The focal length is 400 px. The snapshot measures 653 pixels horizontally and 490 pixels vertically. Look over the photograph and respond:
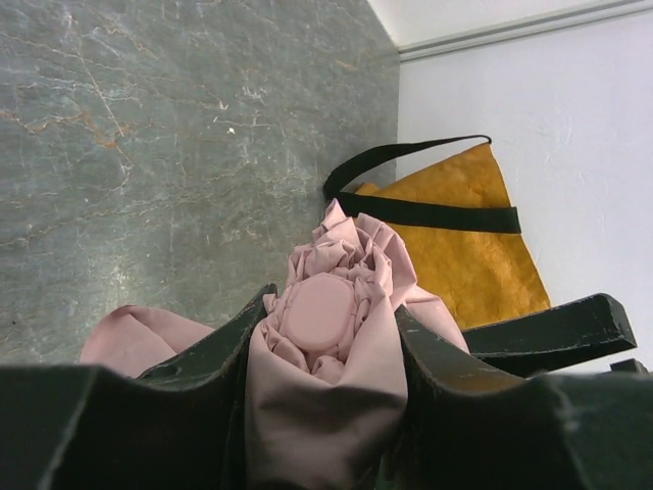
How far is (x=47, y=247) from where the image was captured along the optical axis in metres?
0.252

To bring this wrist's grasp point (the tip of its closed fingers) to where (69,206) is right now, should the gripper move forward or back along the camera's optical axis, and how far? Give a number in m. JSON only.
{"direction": "forward", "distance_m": 0.114}

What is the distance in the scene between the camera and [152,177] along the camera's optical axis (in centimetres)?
32.1

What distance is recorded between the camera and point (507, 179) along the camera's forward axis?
0.791m

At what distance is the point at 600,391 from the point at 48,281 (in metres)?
0.300

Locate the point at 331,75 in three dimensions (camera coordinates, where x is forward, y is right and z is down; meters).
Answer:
(0.587, -0.002, -0.252)

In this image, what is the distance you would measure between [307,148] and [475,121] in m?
0.464

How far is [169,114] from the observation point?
334 mm

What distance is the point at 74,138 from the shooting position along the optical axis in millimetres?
266

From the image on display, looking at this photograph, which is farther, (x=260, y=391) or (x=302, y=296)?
(x=302, y=296)

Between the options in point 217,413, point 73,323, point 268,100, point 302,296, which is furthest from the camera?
point 268,100

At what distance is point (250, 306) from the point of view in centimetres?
12.4

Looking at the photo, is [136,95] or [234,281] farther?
[234,281]

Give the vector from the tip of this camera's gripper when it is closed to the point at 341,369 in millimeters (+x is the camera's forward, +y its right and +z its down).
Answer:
(-54, 4, 10)

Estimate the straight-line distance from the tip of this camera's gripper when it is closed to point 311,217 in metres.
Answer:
0.398

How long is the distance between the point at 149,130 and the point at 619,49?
82.9 centimetres

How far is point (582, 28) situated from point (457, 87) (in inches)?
9.52

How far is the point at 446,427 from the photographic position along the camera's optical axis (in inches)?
2.21

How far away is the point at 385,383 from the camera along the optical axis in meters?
0.086

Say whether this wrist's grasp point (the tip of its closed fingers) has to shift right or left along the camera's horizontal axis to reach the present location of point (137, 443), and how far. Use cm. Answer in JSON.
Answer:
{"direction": "left", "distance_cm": 2.0}

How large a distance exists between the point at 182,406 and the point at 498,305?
0.497 meters

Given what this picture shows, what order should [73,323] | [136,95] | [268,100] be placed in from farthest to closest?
[268,100] > [136,95] > [73,323]

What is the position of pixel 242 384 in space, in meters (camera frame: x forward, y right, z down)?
(0.084, -0.019, 0.029)

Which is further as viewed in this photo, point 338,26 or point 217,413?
point 338,26

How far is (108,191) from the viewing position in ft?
0.942

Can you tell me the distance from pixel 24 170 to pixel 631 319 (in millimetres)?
844

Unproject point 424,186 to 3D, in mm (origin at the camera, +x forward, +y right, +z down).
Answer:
(510, 118, -76)
